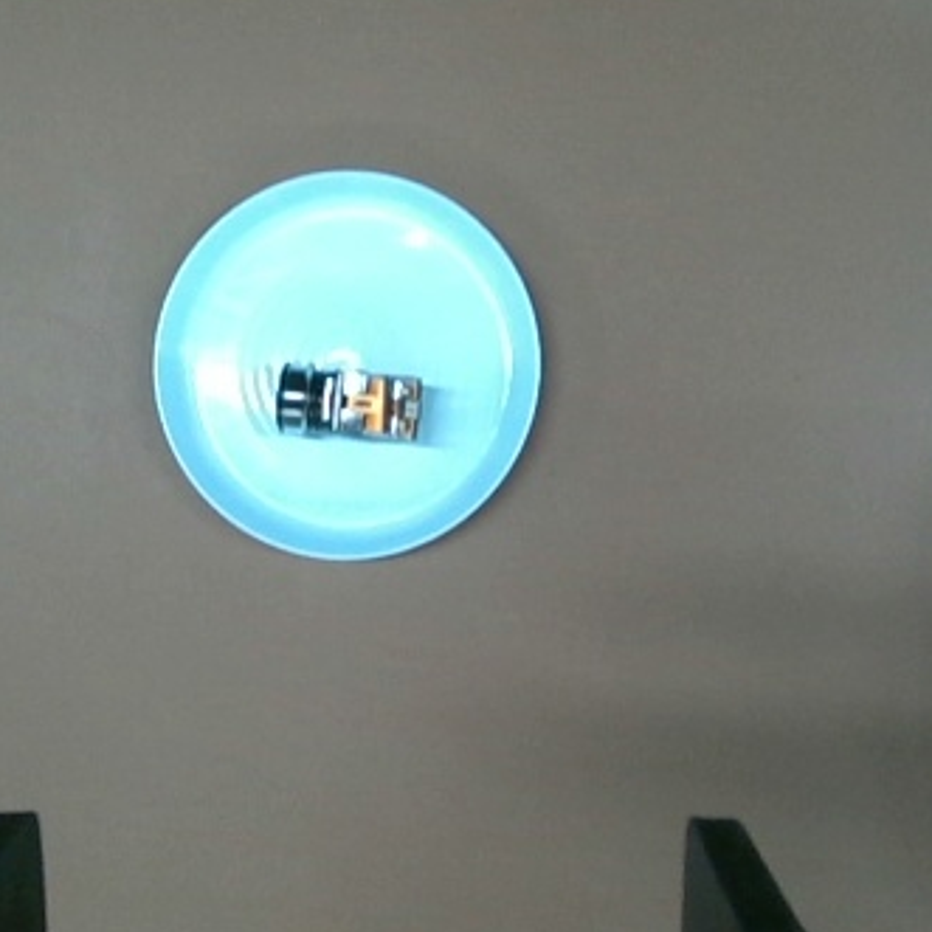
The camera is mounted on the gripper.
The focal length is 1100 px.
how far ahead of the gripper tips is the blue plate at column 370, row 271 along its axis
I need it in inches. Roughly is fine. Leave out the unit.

15

